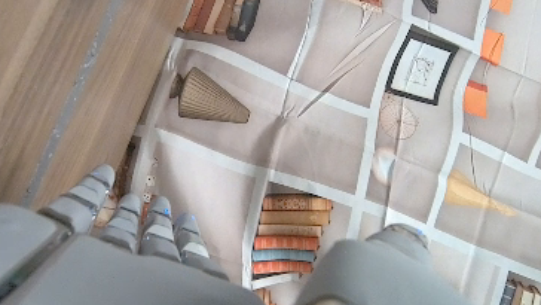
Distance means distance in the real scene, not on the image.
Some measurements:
need distance the spot at x=190, y=3 to the spot at x=431, y=216 Answer: Around 0.518 m.
Work out how far the spot at x=208, y=75 is from the spot at x=265, y=296. Answer: Around 0.340 m.
What's the straight distance from the spot at x=416, y=95 over to the spot at x=498, y=188? Answer: Around 0.203 m.
Say which is nearer to the lens: the spot at x=540, y=31 or the spot at x=208, y=75. Answer: The spot at x=208, y=75.
I'm trying to tell which is farther from the camera, the spot at x=416, y=95 or the spot at x=265, y=296. Answer: The spot at x=416, y=95.
Which object, the spot at x=498, y=188 or the spot at x=190, y=3, has more distance to the camera? Answer: The spot at x=498, y=188.
